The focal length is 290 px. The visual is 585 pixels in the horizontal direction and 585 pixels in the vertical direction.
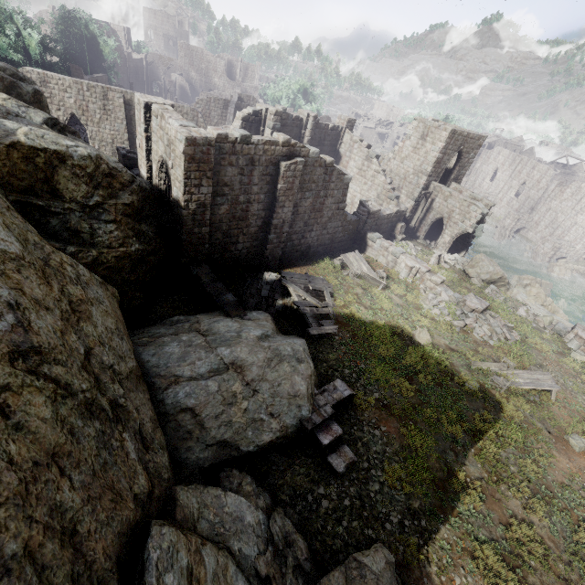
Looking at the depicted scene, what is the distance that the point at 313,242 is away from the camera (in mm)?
20688

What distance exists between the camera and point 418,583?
742 cm

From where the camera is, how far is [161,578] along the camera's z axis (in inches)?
179

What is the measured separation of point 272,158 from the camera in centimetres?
1443

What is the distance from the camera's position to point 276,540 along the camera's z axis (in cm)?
681

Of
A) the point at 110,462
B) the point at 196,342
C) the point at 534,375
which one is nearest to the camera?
the point at 110,462

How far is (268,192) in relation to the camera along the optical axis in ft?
50.9

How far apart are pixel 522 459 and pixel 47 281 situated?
1597 cm

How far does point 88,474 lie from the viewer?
4.81 metres

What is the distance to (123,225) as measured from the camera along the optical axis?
35.4 ft

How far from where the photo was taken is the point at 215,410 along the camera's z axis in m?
9.00

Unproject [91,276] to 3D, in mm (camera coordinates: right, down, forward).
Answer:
(-5825, -464, 8492)

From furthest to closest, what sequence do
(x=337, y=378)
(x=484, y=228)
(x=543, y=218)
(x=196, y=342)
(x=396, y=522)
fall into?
1. (x=484, y=228)
2. (x=543, y=218)
3. (x=337, y=378)
4. (x=196, y=342)
5. (x=396, y=522)

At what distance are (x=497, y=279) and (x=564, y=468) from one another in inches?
650

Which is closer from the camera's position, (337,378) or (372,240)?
(337,378)

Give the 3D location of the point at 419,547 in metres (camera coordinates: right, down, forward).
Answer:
(3.48, 7.02, 8.04)

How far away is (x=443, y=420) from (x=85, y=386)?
39.4 feet

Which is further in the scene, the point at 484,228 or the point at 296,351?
the point at 484,228

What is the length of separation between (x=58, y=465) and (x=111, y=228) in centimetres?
808

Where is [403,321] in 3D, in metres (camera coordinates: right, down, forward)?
(6.35, 1.65, 16.72)

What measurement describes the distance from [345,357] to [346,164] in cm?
2216

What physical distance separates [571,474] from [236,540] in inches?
490

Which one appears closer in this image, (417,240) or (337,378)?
(337,378)
